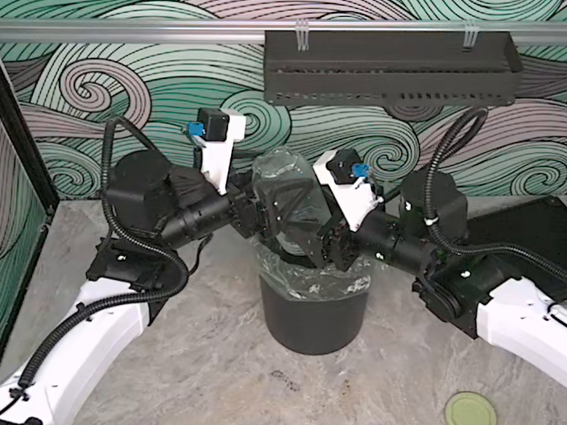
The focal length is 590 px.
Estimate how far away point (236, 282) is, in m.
1.10
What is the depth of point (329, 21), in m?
0.98
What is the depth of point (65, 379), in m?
0.48
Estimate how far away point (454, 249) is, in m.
0.62
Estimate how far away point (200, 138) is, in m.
0.65
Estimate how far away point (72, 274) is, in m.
1.11
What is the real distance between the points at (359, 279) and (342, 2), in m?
0.46
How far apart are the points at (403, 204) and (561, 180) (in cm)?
78.3
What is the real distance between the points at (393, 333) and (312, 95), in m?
0.45
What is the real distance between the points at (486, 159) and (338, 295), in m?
0.57
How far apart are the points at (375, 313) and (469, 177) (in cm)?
39.3
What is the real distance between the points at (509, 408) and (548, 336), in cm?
44.9
